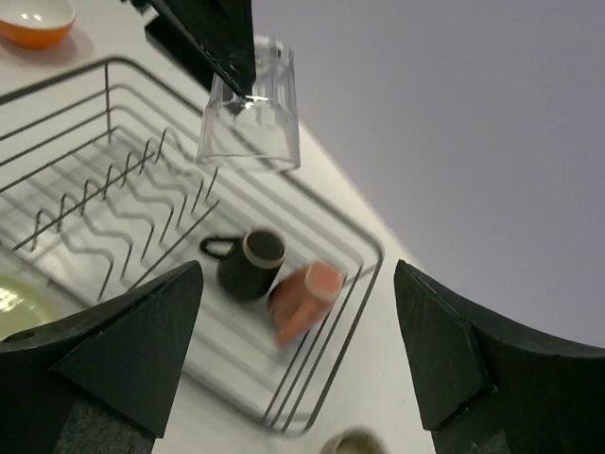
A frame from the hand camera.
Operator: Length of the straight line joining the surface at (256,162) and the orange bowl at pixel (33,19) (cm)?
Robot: Roughly 55.7 centimeters.
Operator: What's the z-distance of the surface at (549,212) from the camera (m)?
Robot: Somewhere near 0.473 meters.
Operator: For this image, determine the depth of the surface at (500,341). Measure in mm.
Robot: Around 72 millimeters.
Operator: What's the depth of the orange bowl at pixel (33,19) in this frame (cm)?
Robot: Its depth is about 53.3 centimeters.
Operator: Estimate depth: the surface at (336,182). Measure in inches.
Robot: Around 26.3 inches.
